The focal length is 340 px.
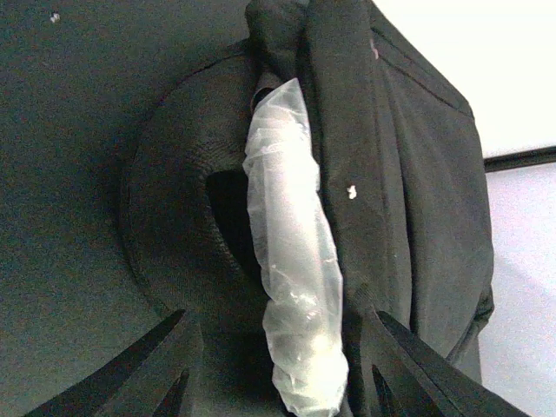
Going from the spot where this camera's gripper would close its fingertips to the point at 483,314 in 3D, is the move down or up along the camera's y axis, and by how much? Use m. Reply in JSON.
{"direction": "down", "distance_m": 0.095}

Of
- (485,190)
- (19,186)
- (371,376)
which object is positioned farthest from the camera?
(485,190)

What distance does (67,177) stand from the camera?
0.136 metres

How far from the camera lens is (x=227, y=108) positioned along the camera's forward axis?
0.113 meters

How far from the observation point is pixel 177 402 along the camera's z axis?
80 mm

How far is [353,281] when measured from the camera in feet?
0.401

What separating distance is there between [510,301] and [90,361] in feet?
2.778

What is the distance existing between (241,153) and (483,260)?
0.361 meters

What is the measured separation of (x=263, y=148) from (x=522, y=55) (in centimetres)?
54.7

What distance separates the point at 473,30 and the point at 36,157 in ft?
1.655

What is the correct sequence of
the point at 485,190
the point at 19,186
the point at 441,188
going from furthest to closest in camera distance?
the point at 485,190 → the point at 441,188 → the point at 19,186

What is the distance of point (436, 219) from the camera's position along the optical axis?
0.865ft

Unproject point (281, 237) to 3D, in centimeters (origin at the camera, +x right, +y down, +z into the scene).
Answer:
(0.1, 0.7, 9.5)

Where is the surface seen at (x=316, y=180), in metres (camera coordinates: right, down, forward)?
(0.012, -0.010, 0.107)

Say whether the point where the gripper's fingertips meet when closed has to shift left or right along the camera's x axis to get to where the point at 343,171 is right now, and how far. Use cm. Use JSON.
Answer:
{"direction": "right", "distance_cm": 2.3}

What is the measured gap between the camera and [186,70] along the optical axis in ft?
0.622

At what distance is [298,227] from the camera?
0.097 m

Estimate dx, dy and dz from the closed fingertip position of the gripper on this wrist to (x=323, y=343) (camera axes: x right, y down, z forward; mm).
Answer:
(12, 5, 2)

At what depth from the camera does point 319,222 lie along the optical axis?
0.102 metres

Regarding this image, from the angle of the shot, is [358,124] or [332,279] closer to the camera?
[332,279]

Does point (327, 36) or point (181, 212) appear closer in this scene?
point (181, 212)

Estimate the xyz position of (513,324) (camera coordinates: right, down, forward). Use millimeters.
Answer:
(505, 244, 724)

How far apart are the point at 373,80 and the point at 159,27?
0.118 m

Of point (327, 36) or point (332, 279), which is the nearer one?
point (332, 279)

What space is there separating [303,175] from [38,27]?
0.125m

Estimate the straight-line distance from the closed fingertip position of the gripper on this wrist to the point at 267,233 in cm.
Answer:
2.7

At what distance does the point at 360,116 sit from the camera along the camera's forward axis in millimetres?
131
